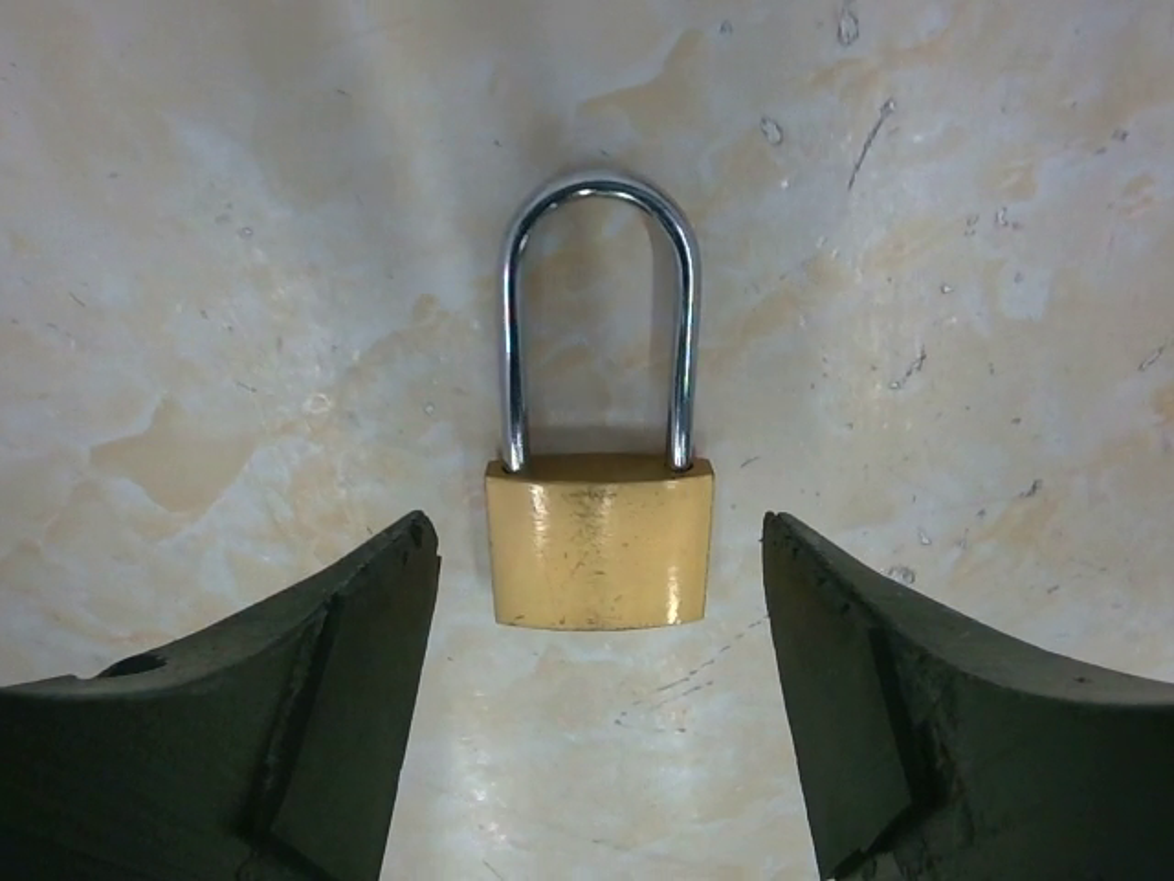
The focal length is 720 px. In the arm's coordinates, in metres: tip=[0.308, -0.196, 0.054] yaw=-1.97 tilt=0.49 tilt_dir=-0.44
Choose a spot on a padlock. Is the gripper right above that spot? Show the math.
Padlock: pixel (597, 533)
Going straight down, the gripper lands at: (599, 484)
Error right in the picture ≈ -0.001 m
Error up in the picture ≈ -0.012 m
Picture right, in the arm's axes = (cos(yaw), sin(yaw)) = (cos(-1.97), sin(-1.97)) = (-0.389, -0.921)
Picture up, in the arm's axes = (-sin(yaw), cos(yaw)) = (0.921, -0.389)
Move = error right · picture right + error up · picture up = -0.001 · (-0.389, -0.921) + (-0.012) · (0.921, -0.389) = (-0.011, 0.006) m
Target = tip + move = (0.308, -0.196) + (-0.011, 0.006) = (0.297, -0.190) m
Distance to move = √((-0.011)² + 0.006²) = 0.013 m
Lined up (within 0.02 m)? 0.013 < 0.02, so yes
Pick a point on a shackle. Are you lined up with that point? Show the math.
Shackle: pixel (580, 184)
Going straight down, the gripper lands at: (599, 484)
Error right in the picture ≈ -0.004 m
Error up in the picture ≈ 0.068 m
Picture right, in the arm's axes = (cos(yaw), sin(yaw)) = (cos(-1.97), sin(-1.97)) = (-0.389, -0.921)
Picture up, in the arm's axes = (-sin(yaw), cos(yaw)) = (0.921, -0.389)
Move = error right · picture right + error up · picture up = -0.004 · (-0.389, -0.921) + 0.068 · (0.921, -0.389) = (0.064, -0.023) m
Target = tip + move = (0.308, -0.196) + (0.064, -0.023) = (0.372, -0.219) m
Distance to move = √(0.064² + (-0.023)²) = 0.068 m
Lined up (within 0.02 m)? 0.068 ≥ 0.02, so no
